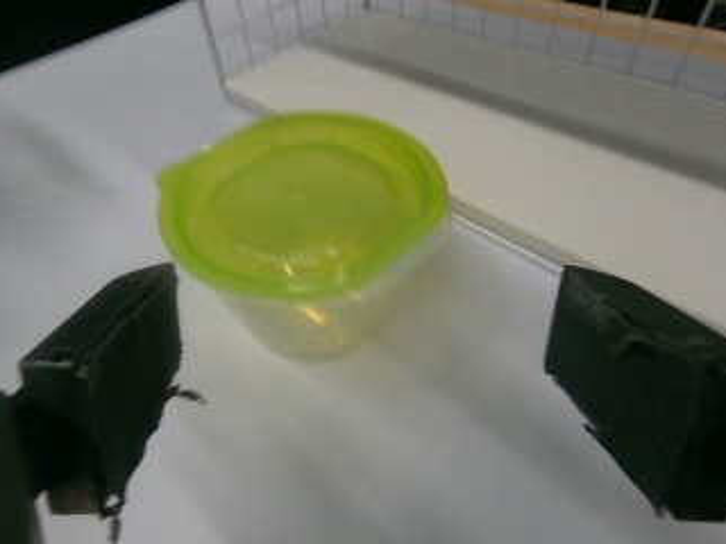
Is it the surface at 409,325 or the surface at 264,522 that's farther from the camera? The surface at 409,325
How far off is the tub located at 307,232 from whoever took this picture? Answer in cm. Round it. 18 centimeters
With the surface at 321,332 as zero, what's the depth of the surface at 597,166? Answer in cm. Round it. 4 centimeters
